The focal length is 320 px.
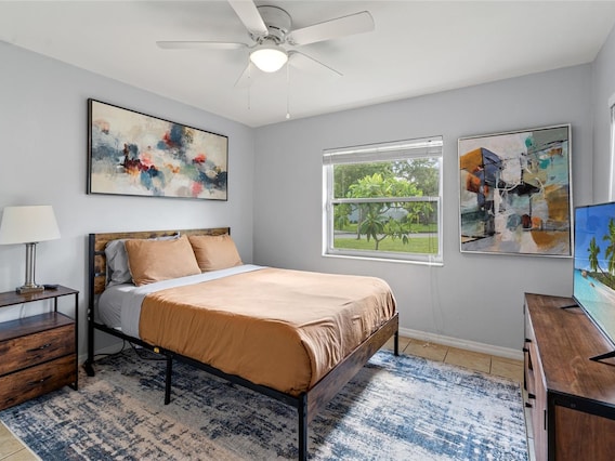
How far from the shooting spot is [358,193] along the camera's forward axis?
3.93 meters

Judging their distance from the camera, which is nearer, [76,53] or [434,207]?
[76,53]

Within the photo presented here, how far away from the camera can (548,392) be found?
107 centimetres

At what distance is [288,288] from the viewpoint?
2717 millimetres

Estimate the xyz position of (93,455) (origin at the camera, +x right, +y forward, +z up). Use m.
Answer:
(-1.15, 1.72, -1.20)

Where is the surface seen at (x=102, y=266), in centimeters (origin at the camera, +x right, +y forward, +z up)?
(-186, 291, -33)

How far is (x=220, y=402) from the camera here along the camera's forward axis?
7.36 ft

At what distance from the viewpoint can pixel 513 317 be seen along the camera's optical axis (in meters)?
2.98

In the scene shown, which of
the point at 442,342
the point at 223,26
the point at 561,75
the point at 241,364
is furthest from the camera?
the point at 442,342

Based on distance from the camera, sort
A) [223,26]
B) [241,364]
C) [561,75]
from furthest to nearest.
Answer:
[561,75]
[223,26]
[241,364]

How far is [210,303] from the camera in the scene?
219 cm

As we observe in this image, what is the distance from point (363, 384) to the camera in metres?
2.50

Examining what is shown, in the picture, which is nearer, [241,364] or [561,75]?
[241,364]

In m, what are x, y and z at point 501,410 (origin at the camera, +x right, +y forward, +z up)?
(1.29, 2.17, -1.20)

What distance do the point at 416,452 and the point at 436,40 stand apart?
8.70ft

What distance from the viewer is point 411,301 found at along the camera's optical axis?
347 cm

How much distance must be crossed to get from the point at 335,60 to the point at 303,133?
1560 mm

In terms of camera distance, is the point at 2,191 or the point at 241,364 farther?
the point at 2,191

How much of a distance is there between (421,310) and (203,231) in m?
2.63

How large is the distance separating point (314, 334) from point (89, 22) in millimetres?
2463

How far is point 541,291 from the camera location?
2.86 meters

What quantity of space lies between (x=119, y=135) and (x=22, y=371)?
203 cm

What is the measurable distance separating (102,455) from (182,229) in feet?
7.56
